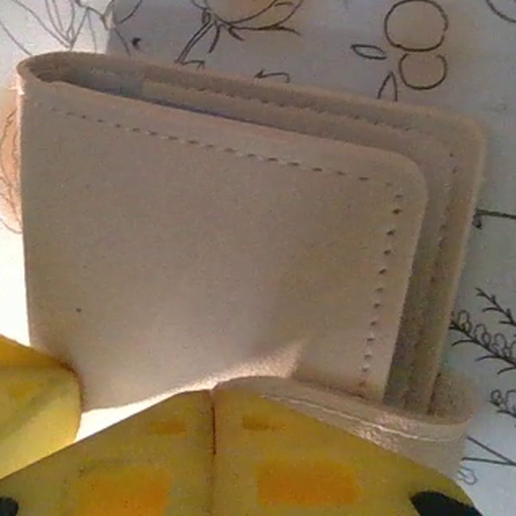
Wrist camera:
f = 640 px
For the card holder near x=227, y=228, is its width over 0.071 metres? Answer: no
